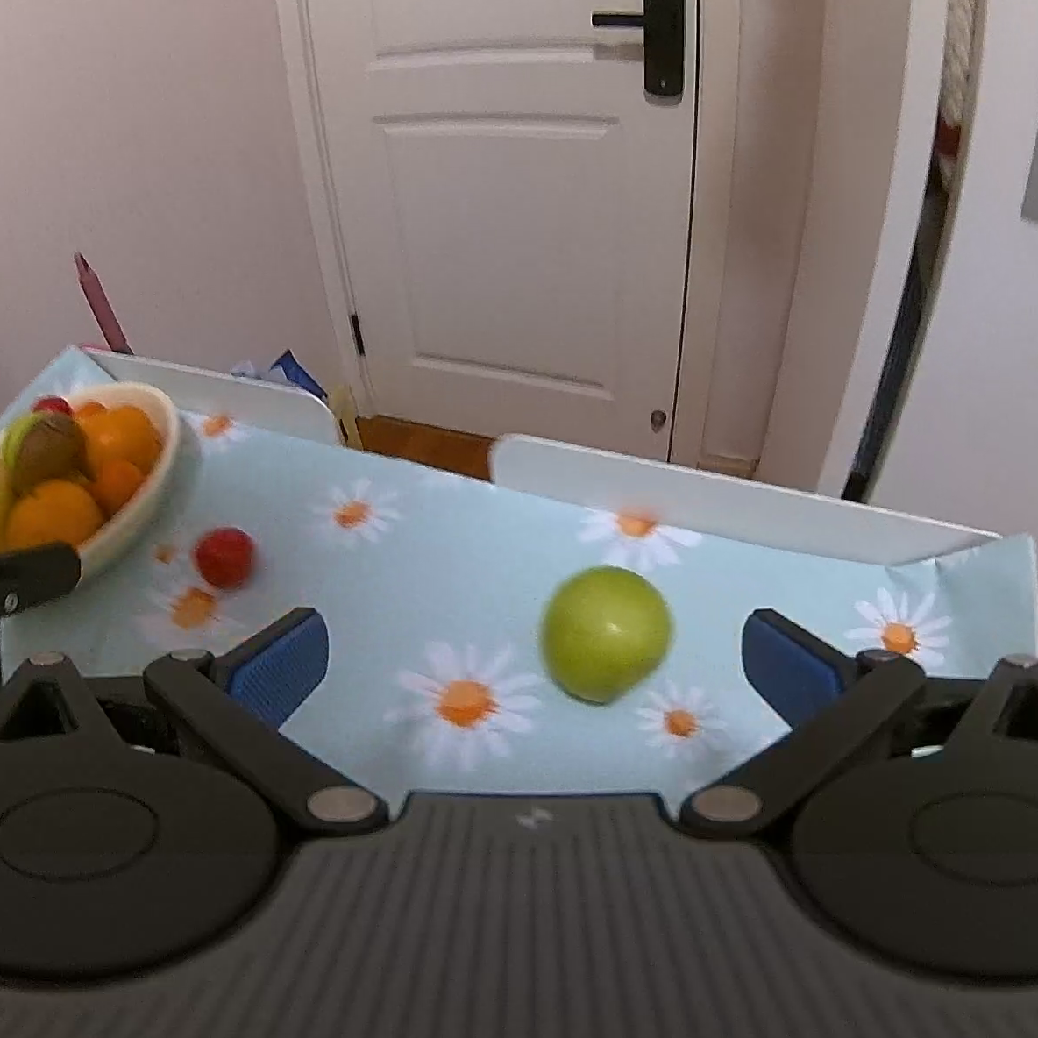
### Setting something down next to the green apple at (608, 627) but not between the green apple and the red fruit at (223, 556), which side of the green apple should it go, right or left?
right

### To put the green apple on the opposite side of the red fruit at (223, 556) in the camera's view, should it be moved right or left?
left

